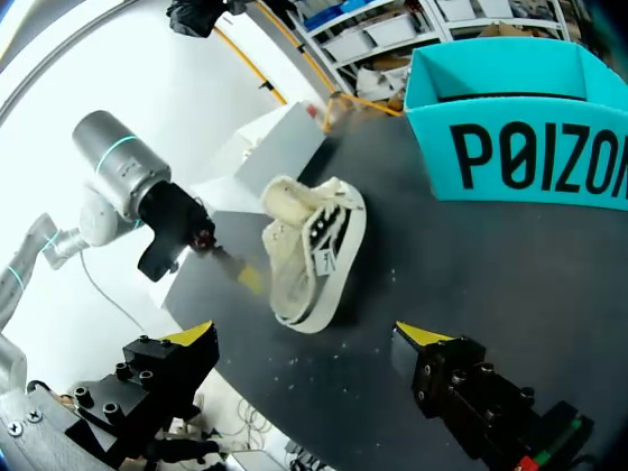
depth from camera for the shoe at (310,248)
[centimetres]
Approx. 29.8 cm
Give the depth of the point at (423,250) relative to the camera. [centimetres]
Approx. 29.4 cm
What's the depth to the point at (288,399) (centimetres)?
Approx. 27.0 cm
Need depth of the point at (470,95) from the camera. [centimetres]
Approx. 35.2 cm
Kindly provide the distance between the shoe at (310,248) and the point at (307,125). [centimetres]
Approx. 44.0 cm
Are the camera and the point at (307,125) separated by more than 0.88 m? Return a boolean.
False
